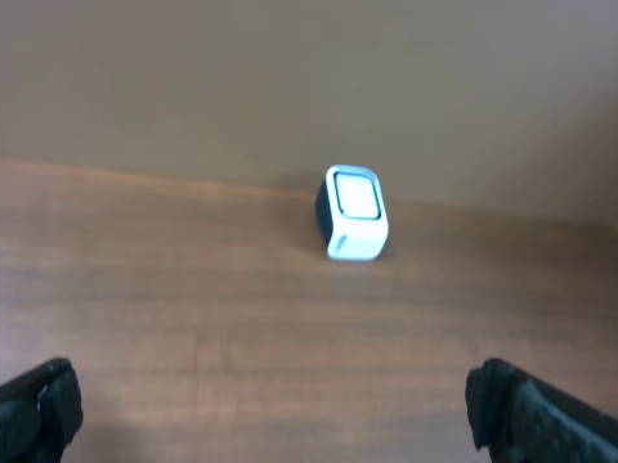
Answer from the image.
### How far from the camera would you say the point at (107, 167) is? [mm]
Approx. 614 millimeters.

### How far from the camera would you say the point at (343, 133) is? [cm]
Approx. 65.4 centimeters.

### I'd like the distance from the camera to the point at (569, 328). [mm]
Approx. 670 millimeters.

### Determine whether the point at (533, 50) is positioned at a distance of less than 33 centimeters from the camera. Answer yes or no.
No.

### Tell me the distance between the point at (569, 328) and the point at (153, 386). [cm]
Approx. 61.7 centimeters.

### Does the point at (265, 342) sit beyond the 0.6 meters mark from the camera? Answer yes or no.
No.

